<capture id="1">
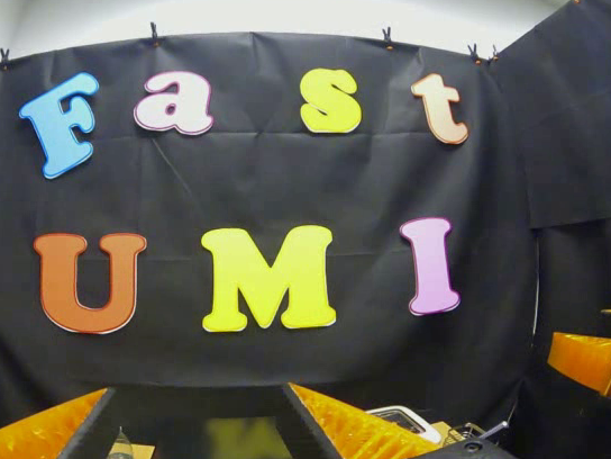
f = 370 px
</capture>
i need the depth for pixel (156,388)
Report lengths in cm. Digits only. 70.1
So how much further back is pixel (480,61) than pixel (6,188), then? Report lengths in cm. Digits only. 35.7
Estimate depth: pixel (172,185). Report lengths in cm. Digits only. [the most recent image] 82.1
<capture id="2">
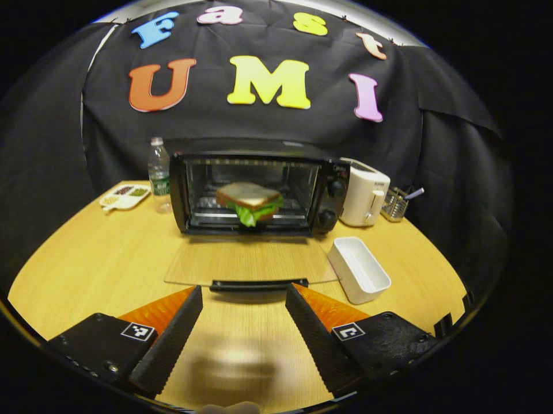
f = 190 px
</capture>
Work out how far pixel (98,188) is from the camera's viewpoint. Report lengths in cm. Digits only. 53.4
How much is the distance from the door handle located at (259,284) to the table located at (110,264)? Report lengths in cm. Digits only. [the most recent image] 27.0
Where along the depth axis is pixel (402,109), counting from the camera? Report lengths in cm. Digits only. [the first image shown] 99.4
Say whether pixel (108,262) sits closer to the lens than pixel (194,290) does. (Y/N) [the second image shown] N
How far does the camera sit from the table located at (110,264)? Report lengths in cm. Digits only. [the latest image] 21.0
